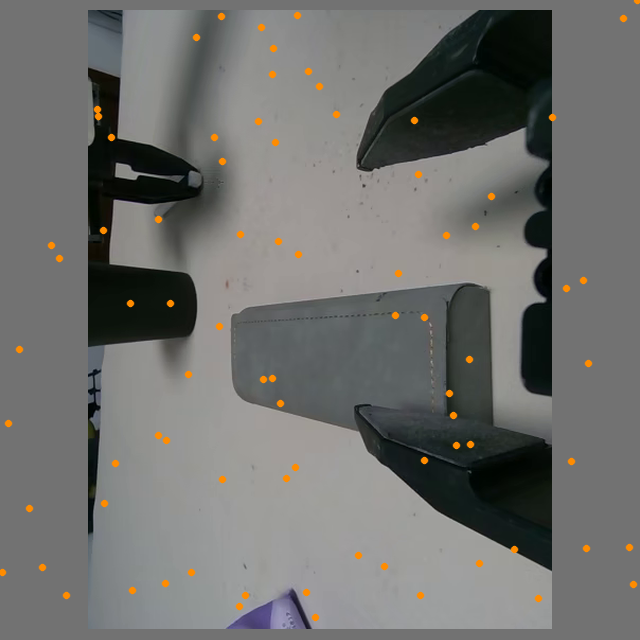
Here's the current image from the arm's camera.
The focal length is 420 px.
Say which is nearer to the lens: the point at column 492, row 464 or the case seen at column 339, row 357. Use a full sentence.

Between the point at column 492, row 464 and the case seen at column 339, row 357, the one more in the foreground is the point at column 492, row 464.

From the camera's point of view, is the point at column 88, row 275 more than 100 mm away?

yes

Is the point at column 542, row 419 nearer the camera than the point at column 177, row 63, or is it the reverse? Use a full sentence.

Of the point at column 542, row 419 and the point at column 177, row 63, the camera is closer to the point at column 542, row 419.

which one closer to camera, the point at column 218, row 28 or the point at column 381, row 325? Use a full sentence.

Between the point at column 218, row 28 and the point at column 381, row 325, the one more in the foreground is the point at column 381, row 325.

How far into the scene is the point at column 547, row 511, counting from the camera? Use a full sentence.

The scene depth at the point at column 547, row 511 is 64 mm.

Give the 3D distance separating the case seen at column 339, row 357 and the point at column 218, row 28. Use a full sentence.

The actual distance between the case seen at column 339, row 357 and the point at column 218, row 28 is close to 288 mm.

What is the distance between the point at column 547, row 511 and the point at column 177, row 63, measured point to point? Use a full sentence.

The distance separating the point at column 547, row 511 and the point at column 177, row 63 is roughly 450 mm.

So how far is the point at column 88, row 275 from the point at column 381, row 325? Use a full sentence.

The point at column 381, row 325 lies at a distance from the point at column 88, row 275 of about 256 mm.

